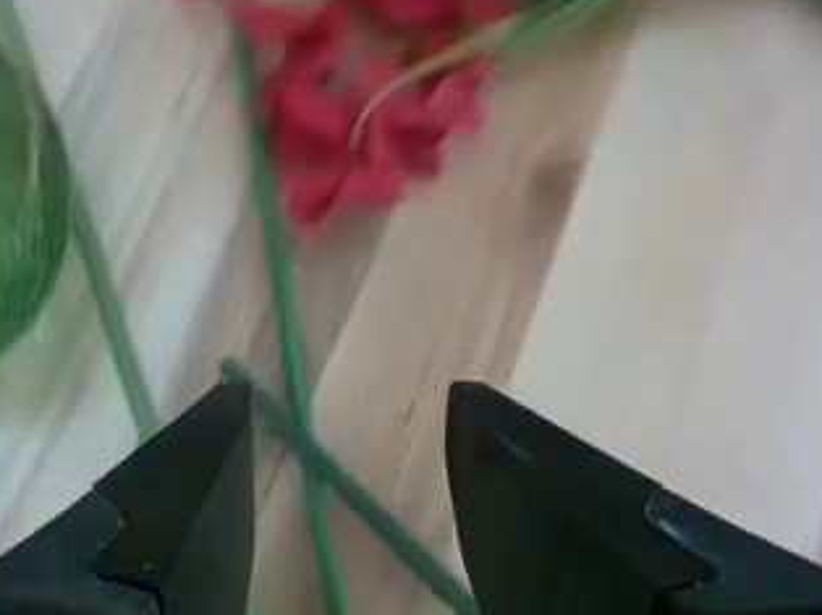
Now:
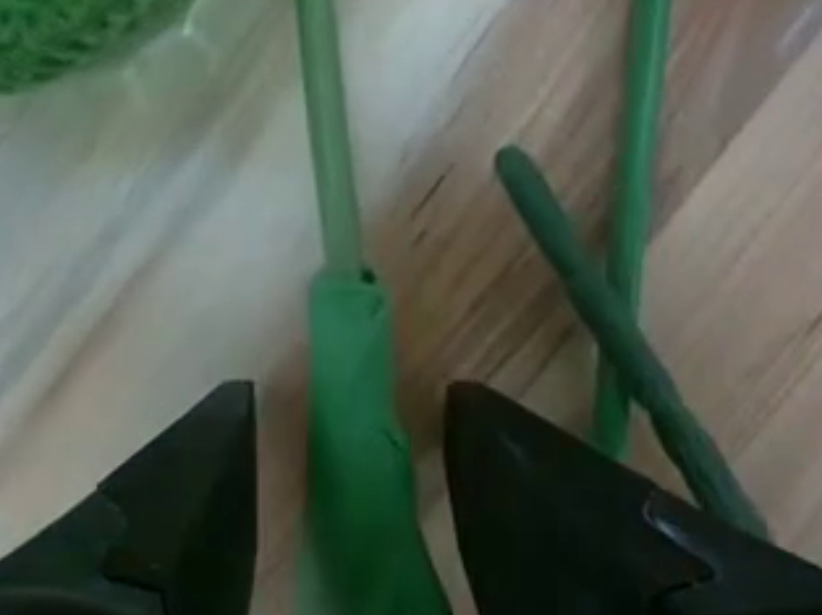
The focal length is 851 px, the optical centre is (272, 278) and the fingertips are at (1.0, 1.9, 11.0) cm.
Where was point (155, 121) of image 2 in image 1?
[23, 391]
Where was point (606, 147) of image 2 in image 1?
[276, 352]
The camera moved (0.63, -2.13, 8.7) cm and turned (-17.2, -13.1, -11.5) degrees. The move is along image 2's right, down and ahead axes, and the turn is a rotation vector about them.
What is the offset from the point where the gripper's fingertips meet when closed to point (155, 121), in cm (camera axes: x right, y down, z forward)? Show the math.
Match in image 1: (23, 391)
Lens distortion: small
Corrected for the turn = (23, 391) rotated by (17.2, 13.1, 11.5) degrees = (231, 103)
Disparity in x = 231 − 155 = 76 px
Pixels from centre = 231 − 272 = -41 px
Depth = (focal length × move right − pixels from centre × move ahead) / disparity = (851 × 0.63 − (-41) × 8.7) / 76 = (536.13 − (-356.7)) / 76 = 892.83 / 76 = 11.7 cm
Right of the camera = (x − centre x) × depth / focal length = (155 − 272) × 11.7 / 851 = -1.6 cm
Down from the camera = (y − centre y) × depth / focal length = (121 − 278) × 11.7 / 851 = -2.2 cm
From the fingertips = (right, down, depth) − fingertips = (-1.6, -2.2, 11.7) − (1.0, 1.9, 11.0) = (-2.6, -4.1, 0.7) cm
Would closing now pinch that exact spot? no
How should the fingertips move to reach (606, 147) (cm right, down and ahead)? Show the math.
Match in image 1: (276, 352)
Lens distortion: small
Corrected for the turn = (276, 352) rotated by (17.2, 13.1, 11.5) degrees = (487, 112)
Disparity in x = 487 − 606 = -119 px
Pixels from centre = 487 − 272 = 215 px
Depth = (focal length × move right − pixels from centre × move ahead) / disparity = (851 × 0.63 − 215 × 8.7) / (-119) = (536.13 − 1870.5) / (-119) = -1334.37 / (-119) = 11.2 cm
Right of the camera = (x − centre x) × depth / focal length = (606 − 272) × 11.2 / 851 = 4.4 cm
Down from the camera = (y − centre y) × depth / focal length = (147 − 278) × 11.2 / 851 = -1.7 cm
From the fingertips = (right, down, depth) − fingertips = (4.4, -1.7, 11.2) − (1.0, 1.9, 11.0) = (3.4, -3.6, 0.2) cm
Would closing now pinch that exact spot? no
